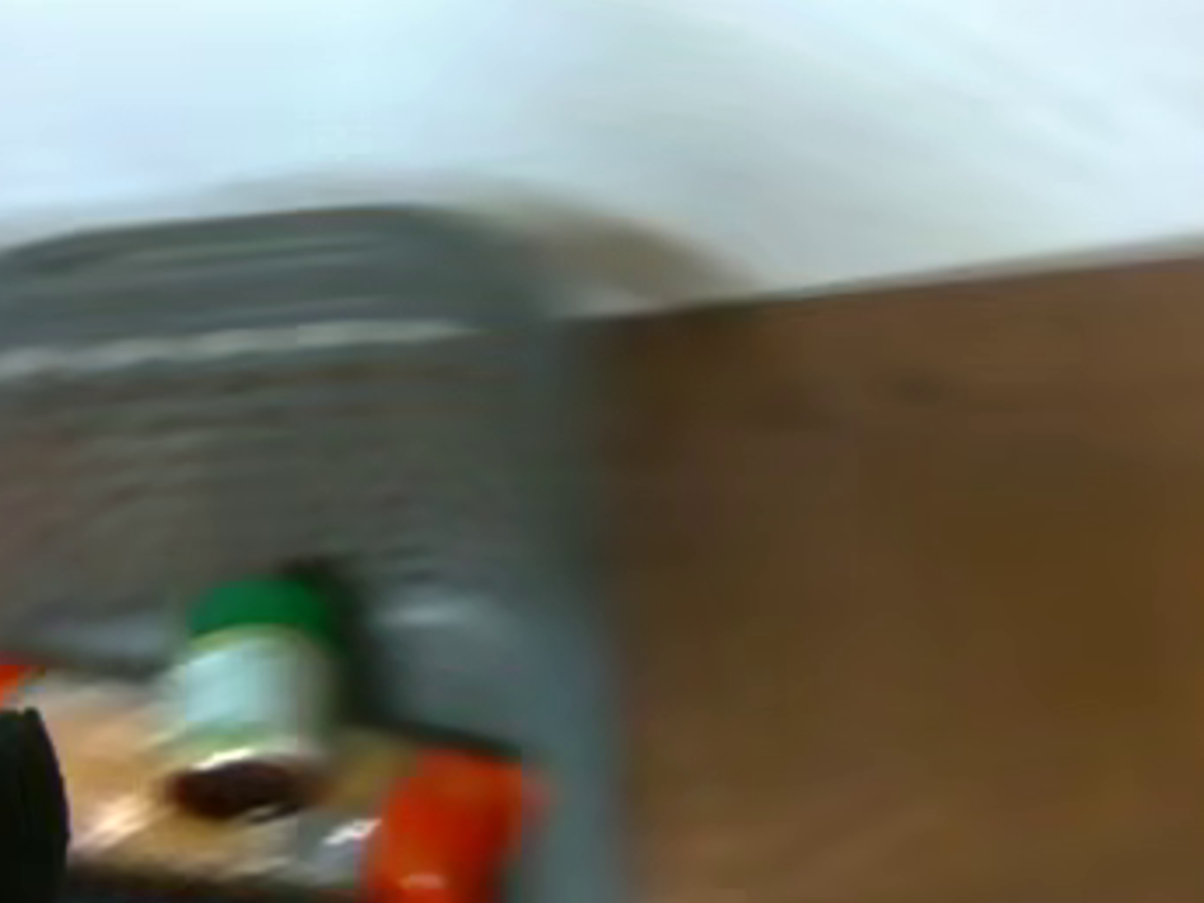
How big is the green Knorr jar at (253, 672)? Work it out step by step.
Physical size ≈ 10.7 cm
Opposite edges: (253, 579), (253, 817)
Size in the image = 817 − 579 = 238 px
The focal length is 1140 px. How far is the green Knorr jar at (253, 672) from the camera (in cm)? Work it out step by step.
Depth = focal length × physical size ÷ size in the image = 1140 × 10.7 ÷ 238 = 51.3 cm
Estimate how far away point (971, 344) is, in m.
0.709
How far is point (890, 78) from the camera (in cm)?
58.9
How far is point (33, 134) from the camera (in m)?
0.520
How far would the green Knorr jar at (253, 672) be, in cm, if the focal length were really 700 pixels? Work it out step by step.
Depth = focal length × physical size ÷ size in the image = 700 × 10.7 ÷ 238 = 31.5 cm
